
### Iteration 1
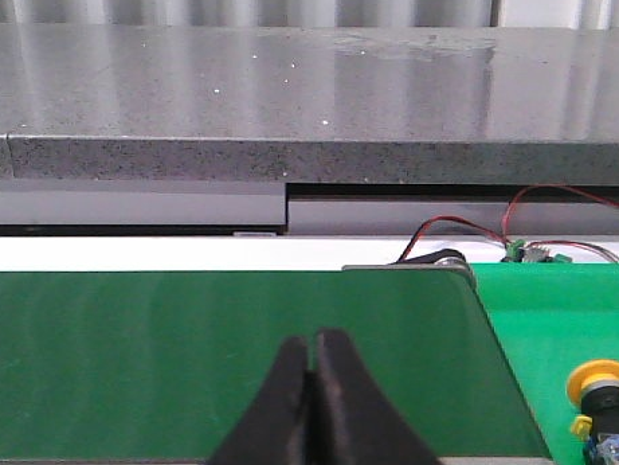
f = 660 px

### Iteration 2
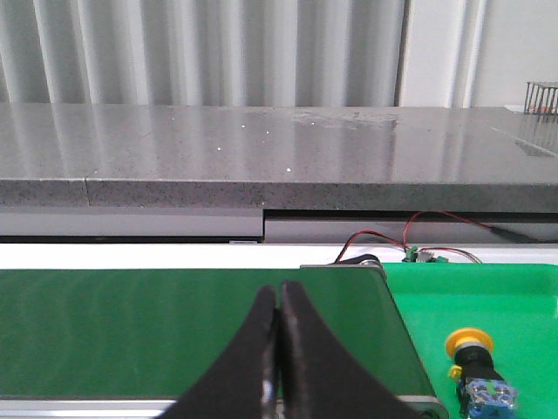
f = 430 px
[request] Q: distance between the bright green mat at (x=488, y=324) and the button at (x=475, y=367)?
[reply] 0.105 m
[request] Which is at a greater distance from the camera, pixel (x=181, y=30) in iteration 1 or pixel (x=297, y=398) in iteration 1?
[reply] Pixel (x=181, y=30) in iteration 1
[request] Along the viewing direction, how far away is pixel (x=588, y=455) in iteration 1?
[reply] 0.343 m
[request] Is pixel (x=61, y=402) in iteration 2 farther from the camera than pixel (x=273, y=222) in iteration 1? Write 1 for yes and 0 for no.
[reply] 0
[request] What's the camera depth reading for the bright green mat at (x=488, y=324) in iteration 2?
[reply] 0.430 m
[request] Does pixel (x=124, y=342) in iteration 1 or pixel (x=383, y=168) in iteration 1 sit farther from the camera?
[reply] Pixel (x=383, y=168) in iteration 1
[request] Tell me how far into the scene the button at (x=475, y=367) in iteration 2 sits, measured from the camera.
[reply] 0.340 m
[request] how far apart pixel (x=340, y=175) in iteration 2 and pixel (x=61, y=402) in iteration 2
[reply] 0.411 m
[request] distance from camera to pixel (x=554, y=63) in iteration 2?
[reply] 1.045 m
